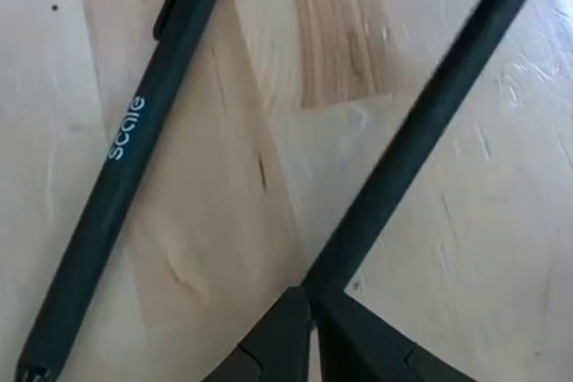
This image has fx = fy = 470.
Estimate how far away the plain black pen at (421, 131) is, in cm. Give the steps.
Real span ≈ 1.0 cm
Edge pixels: (404, 120), (437, 141)
Span in pixels = √((437 - 404)² + (141 - 120)²) = 39 px
Distance from the camera = focal length × real span / span in pixels = 470 × 1.0 / 39 = 12.1 cm
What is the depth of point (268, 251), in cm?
12.2
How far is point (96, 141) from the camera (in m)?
0.125
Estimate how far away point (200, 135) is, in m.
0.128
